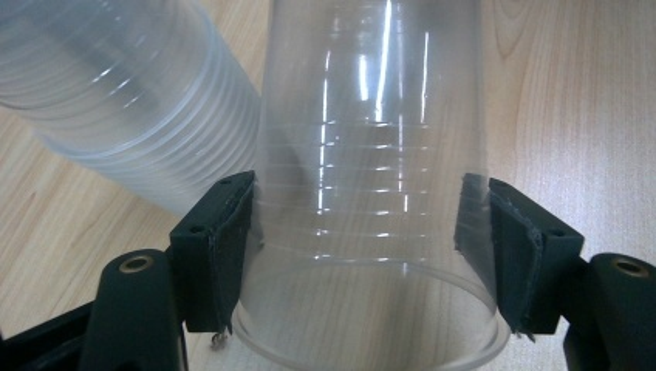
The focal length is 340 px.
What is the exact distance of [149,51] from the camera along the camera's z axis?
9.4 cm

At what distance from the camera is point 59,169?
0.24 m

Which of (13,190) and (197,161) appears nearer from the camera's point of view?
(197,161)

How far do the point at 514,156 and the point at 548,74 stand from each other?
0.06m

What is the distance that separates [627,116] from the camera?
0.530ft

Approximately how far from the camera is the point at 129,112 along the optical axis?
0.10 metres

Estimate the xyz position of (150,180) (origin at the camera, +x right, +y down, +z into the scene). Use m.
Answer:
(-0.065, -0.002, 0.122)

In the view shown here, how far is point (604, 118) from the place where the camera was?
6.45 inches

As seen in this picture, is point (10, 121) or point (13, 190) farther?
point (10, 121)

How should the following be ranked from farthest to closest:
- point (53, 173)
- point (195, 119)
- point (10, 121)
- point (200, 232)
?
point (10, 121) > point (53, 173) > point (195, 119) > point (200, 232)

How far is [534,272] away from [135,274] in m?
0.08

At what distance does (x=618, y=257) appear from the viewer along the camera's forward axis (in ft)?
0.22

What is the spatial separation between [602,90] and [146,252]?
0.21 metres

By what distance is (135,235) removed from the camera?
0.649ft

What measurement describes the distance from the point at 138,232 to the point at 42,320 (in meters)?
0.07

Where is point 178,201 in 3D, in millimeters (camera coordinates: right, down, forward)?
(-63, 7, 141)

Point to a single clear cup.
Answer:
(372,192)

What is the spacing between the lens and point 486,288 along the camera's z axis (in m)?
0.09
